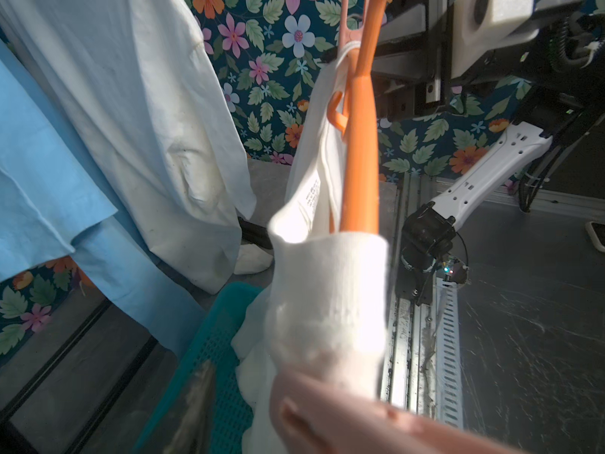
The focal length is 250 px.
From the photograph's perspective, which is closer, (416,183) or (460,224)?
(460,224)

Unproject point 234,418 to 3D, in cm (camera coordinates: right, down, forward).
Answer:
(-11.8, 30.7, 42.2)

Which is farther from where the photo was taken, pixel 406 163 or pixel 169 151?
pixel 406 163

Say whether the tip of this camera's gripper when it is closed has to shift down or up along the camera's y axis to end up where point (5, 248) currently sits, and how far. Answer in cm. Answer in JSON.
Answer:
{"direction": "up", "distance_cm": 3.8}

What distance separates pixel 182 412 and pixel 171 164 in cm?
31.7

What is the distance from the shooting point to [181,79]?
25.7 cm

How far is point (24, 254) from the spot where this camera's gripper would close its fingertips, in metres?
0.181

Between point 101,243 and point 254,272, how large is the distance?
0.391 meters

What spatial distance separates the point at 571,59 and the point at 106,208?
0.501 m

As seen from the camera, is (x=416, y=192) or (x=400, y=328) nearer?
(x=400, y=328)

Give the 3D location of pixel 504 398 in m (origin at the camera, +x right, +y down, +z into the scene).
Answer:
(0.339, 0.272, 0.464)

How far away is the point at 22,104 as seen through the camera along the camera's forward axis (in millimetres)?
154

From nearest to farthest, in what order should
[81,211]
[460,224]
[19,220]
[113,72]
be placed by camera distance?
[19,220] → [81,211] → [113,72] → [460,224]

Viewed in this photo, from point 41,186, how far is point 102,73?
0.207 metres

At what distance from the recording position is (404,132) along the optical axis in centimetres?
74.6

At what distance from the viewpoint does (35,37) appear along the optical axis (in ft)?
0.959

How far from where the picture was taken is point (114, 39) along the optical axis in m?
0.250

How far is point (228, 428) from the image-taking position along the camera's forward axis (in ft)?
1.355

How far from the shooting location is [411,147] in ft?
2.535

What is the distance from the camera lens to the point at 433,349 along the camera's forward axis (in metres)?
0.511

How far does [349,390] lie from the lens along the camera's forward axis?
0.185ft

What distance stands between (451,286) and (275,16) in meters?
0.730

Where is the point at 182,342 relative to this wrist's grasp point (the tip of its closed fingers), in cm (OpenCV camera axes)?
(-19.9, 13.8, 32.6)

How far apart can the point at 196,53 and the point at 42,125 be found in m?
0.137

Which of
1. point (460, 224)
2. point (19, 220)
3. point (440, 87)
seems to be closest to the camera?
point (19, 220)

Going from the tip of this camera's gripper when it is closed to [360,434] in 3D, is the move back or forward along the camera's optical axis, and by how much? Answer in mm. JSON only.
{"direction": "back", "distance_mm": 46}

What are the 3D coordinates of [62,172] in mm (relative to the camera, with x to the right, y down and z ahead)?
(-182, -39, 174)
